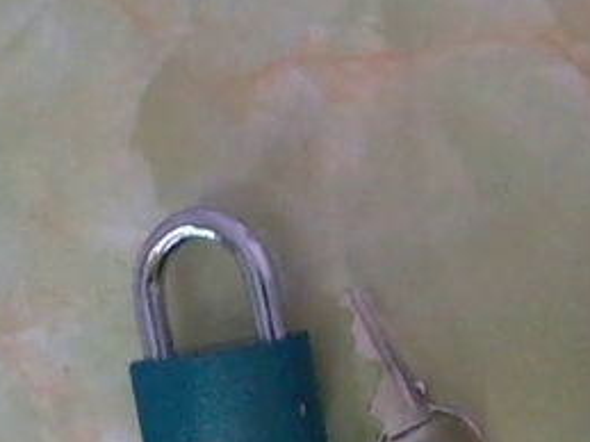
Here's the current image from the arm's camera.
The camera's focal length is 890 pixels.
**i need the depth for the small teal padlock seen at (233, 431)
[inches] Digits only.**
4.3

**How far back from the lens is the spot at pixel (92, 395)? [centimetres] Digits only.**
13.4

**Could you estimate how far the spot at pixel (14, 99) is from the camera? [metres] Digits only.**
0.138

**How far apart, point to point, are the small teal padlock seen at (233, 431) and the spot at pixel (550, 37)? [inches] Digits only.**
2.4

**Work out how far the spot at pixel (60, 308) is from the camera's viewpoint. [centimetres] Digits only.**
13.6

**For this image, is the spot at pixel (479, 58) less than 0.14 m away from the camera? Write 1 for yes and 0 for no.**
1

